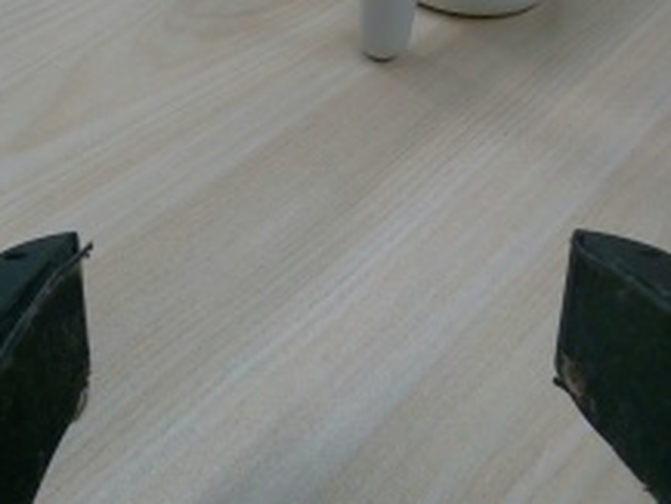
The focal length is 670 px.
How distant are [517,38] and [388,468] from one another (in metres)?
0.167

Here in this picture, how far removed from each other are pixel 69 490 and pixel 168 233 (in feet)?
0.230

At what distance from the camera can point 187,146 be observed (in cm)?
20.0

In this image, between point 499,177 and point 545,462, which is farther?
point 499,177

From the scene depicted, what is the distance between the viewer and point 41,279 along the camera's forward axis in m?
0.082

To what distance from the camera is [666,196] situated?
203 mm

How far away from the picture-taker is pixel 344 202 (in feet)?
0.628

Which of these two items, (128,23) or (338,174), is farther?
(128,23)

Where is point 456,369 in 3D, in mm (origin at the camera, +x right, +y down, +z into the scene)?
(28, 27, 163)

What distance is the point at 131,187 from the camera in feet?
0.620

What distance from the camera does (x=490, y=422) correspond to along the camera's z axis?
0.156 metres

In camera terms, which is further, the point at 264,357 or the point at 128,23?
the point at 128,23

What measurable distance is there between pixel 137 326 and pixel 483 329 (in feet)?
0.279

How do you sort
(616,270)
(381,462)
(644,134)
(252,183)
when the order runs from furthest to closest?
(644,134), (252,183), (381,462), (616,270)

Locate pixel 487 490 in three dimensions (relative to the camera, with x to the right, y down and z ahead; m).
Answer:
(0.031, 0.050, 0.146)

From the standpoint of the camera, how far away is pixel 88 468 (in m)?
0.140

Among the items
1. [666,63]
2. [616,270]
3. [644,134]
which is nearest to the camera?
[616,270]

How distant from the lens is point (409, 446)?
15.0 centimetres

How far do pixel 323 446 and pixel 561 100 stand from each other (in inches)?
5.63

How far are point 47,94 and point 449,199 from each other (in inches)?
5.22

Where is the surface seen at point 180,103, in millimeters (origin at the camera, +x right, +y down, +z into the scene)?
(-50, -48, 212)

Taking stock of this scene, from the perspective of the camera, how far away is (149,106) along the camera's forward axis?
8.28 inches

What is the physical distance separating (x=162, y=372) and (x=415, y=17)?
0.542ft
